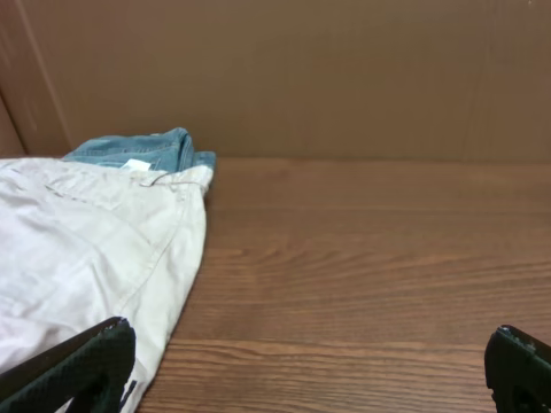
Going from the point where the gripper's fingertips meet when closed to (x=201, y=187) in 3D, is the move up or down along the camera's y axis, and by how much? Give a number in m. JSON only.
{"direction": "up", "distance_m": 0.057}

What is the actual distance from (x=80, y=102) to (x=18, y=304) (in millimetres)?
450

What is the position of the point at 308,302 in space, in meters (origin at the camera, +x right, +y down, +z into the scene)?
(0.031, 0.088, 0.342)

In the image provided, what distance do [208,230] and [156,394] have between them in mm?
210

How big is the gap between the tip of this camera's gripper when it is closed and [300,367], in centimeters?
20.8

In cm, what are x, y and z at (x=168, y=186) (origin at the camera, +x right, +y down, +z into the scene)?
(-12.8, -2.4, 46.6)

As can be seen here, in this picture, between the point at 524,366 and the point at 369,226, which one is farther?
the point at 369,226

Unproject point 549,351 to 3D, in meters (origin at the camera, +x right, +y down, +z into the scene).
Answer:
(0.056, 0.030, 0.070)

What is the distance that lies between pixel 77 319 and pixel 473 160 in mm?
582

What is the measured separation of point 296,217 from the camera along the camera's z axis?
471mm

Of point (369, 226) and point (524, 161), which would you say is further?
point (524, 161)

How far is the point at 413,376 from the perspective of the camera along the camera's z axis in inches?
10.54

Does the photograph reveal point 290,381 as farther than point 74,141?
No

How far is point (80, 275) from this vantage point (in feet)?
1.12

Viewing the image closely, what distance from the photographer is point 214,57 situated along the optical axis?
22.54 inches

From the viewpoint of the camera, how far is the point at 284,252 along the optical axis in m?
0.41

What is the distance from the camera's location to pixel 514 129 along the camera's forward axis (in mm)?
552

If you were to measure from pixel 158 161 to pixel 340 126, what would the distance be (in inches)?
11.02

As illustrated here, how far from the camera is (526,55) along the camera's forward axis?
1.634 ft

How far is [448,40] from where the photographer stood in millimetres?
505

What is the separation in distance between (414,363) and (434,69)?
0.43m

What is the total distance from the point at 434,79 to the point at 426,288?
0.34 metres

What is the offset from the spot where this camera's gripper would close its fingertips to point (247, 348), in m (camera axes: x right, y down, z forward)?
(-0.031, 0.080, 0.208)

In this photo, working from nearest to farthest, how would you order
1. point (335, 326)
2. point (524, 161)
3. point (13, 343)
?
point (13, 343), point (335, 326), point (524, 161)

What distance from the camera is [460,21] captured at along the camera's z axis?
49.0 centimetres

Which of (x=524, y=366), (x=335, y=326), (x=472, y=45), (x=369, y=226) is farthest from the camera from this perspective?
(x=472, y=45)

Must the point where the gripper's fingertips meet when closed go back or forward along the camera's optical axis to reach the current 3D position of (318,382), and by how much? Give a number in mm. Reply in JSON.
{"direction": "forward", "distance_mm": 176}
